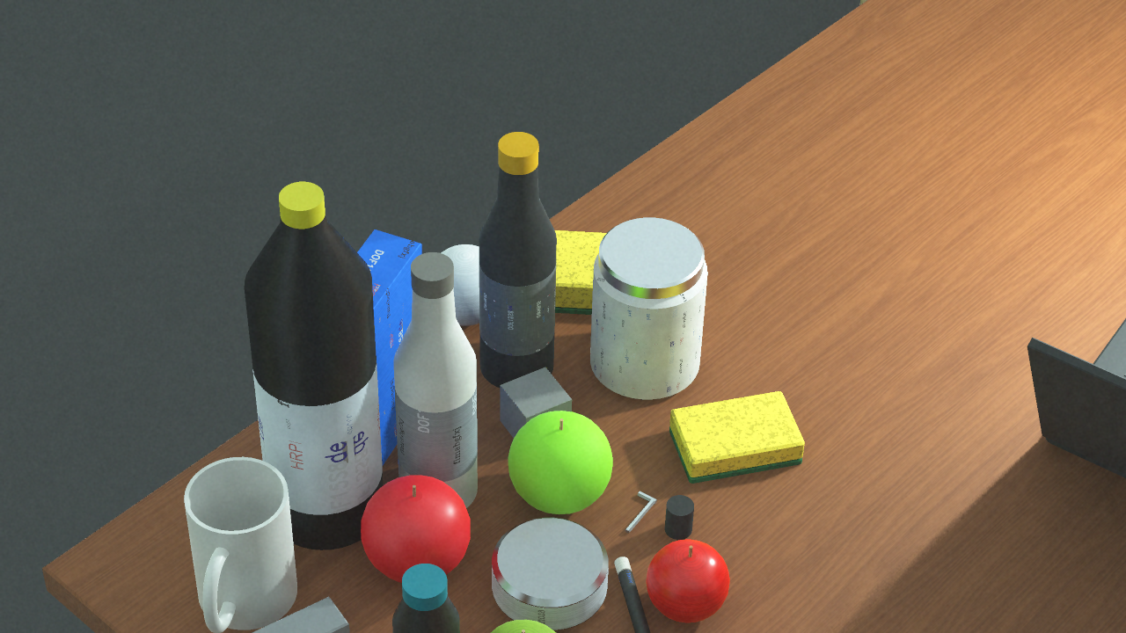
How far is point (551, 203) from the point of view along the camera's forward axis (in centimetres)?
318.9

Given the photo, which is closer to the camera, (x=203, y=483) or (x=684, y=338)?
(x=203, y=483)

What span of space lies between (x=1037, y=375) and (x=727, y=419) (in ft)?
0.81

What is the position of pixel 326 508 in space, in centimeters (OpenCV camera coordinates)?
(-17.3, 14.1, 164.8)

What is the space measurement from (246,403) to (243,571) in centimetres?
133.0

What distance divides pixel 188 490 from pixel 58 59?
6.445 feet

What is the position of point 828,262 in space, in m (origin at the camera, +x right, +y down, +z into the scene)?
(0.227, -0.046, 1.922)

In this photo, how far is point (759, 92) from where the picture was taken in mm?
2090

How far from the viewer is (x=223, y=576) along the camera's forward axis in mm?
1584

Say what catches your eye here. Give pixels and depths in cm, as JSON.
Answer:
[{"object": "sponge", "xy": [736, 437], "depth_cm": 173.7}, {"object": "cap", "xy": [679, 517], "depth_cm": 167.5}]

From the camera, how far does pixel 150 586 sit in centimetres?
165.1

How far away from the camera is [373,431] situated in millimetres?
1630

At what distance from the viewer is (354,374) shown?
1.57 metres

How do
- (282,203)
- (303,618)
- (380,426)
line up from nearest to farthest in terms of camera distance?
(282,203)
(303,618)
(380,426)

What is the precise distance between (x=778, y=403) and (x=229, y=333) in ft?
4.48

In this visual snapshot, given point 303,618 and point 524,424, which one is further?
point 524,424

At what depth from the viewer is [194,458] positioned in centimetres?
282.2

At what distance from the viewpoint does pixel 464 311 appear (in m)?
1.82
